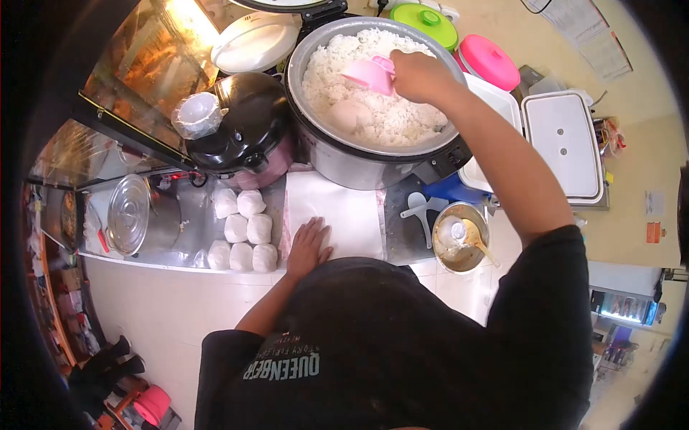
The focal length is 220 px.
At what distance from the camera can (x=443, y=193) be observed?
64.1 cm

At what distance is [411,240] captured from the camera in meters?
0.65

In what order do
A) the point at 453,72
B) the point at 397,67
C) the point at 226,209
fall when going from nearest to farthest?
the point at 397,67 < the point at 453,72 < the point at 226,209

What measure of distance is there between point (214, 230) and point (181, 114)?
13.75 inches

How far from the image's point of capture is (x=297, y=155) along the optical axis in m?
0.58

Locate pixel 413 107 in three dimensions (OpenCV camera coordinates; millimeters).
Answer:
(108, -221, 407)

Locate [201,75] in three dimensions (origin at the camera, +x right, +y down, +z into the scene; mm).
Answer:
(-440, -385, 394)

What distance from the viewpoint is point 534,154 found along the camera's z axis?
0.19m

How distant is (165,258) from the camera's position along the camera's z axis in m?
0.50

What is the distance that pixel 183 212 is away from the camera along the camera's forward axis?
0.53 meters

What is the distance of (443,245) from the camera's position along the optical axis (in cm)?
66.4

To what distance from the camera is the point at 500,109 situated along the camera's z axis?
0.48 metres

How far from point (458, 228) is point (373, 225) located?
25.7cm

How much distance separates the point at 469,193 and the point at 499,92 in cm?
33.0

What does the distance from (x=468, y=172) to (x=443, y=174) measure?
0.11 m

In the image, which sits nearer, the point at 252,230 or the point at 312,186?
the point at 252,230

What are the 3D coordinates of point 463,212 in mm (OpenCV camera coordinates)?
(332, -8, 661)

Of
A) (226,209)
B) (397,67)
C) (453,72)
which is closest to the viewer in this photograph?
(397,67)

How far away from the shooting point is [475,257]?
63.4cm

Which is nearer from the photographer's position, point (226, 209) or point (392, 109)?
point (392, 109)

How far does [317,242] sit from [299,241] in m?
0.05

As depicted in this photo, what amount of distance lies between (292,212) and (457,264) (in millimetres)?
521

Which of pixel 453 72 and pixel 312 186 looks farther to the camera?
pixel 312 186
